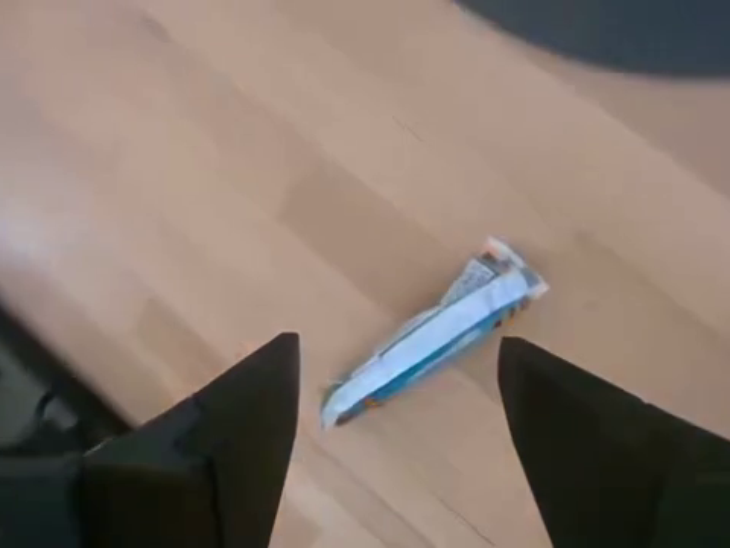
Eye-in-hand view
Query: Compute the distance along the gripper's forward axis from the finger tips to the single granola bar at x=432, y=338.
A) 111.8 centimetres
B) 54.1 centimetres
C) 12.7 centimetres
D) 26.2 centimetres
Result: C) 12.7 centimetres
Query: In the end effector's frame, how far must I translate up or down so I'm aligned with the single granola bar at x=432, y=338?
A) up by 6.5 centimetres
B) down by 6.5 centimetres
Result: B) down by 6.5 centimetres
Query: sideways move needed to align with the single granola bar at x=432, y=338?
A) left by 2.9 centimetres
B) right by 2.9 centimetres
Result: B) right by 2.9 centimetres
